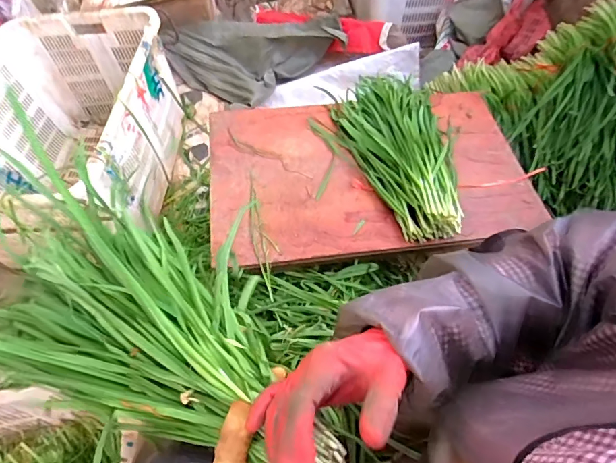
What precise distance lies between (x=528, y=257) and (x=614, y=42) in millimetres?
935

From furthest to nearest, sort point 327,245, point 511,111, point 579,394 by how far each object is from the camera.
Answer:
point 511,111 → point 327,245 → point 579,394

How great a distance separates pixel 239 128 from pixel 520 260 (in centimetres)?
63.1

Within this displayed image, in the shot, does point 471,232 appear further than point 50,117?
No

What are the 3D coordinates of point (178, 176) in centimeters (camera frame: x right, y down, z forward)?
(-38.9, -16.5, 129.0)

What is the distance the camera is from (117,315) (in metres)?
0.38

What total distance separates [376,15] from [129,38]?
880 mm

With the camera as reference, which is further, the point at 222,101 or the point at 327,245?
the point at 222,101

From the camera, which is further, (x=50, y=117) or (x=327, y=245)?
(x=50, y=117)

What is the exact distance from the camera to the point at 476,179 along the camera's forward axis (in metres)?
0.81

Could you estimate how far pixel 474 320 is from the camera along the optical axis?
378 mm

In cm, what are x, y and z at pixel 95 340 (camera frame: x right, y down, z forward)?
(-18.9, 9.7, 38.3)

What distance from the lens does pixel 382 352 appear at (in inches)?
12.85

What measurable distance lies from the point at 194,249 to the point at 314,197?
0.45 meters

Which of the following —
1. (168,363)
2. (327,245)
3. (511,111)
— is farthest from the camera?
(511,111)

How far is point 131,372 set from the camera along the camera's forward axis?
0.37 m

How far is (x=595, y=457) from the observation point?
0.691 ft

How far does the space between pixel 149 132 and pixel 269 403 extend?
3.183ft

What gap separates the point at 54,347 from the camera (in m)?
0.38

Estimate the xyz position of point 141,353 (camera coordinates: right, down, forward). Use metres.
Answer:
(-0.141, 0.103, 0.365)

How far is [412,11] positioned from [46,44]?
1.22m

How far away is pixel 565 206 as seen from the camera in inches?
38.14

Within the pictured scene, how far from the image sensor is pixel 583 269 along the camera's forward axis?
363mm
